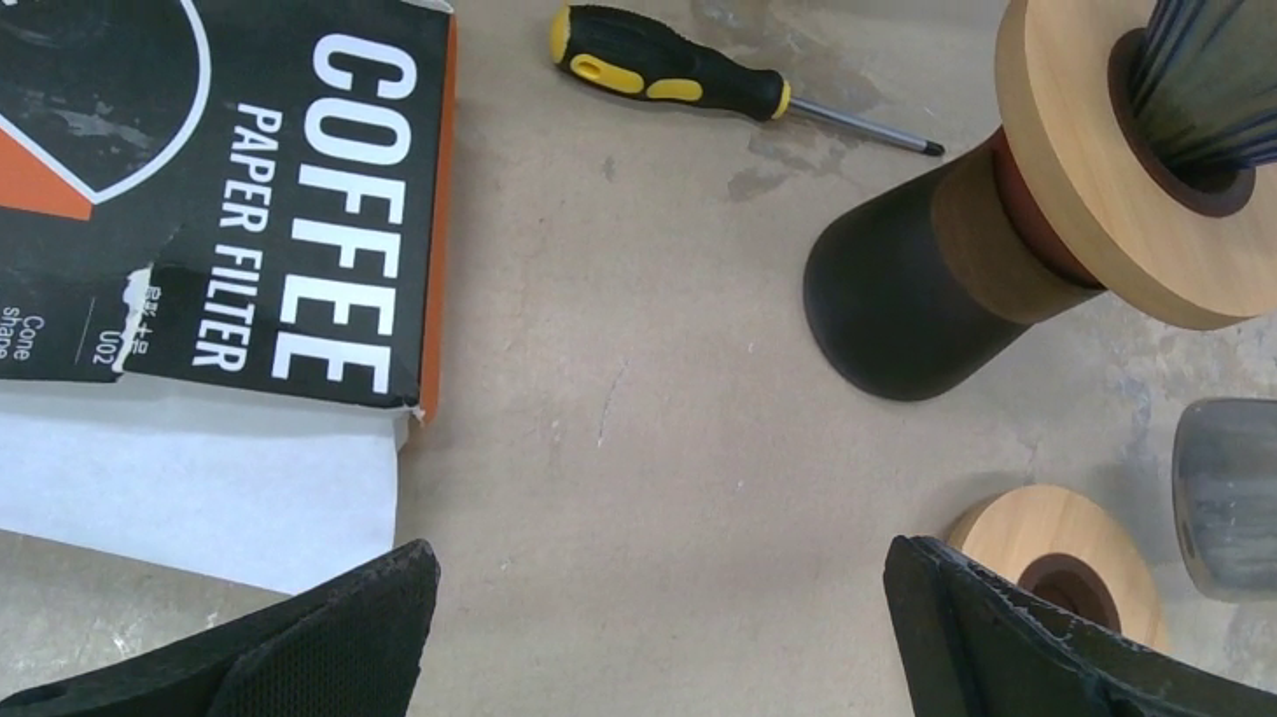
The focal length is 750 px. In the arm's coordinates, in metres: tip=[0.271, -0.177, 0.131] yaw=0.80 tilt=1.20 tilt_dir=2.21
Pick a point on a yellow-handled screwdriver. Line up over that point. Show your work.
Yellow-handled screwdriver: pixel (613, 48)
Where the gripper would land: (550, 602)
Gap right in the picture ≈ 0.002 m
Gap up in the picture ≈ 0.203 m
Picture right, in the arm's axes = (cos(yaw), sin(yaw)) = (cos(0.80), sin(0.80)) = (0.697, 0.717)
Picture up, in the arm's axes = (-sin(yaw), cos(yaw)) = (-0.717, 0.697)
Move = gap right × picture right + gap up × picture up = 0.002 × (0.697, 0.717) + 0.203 × (-0.717, 0.697) = (-0.144, 0.143) m
Target = tip + move = (0.271, -0.177) + (-0.144, 0.143) = (0.127, -0.034) m
Distance to move = √((-0.144)² + 0.143²) = 0.203 m
Already lined up (within 0.02 m)? 0.203 ≥ 0.02, so no
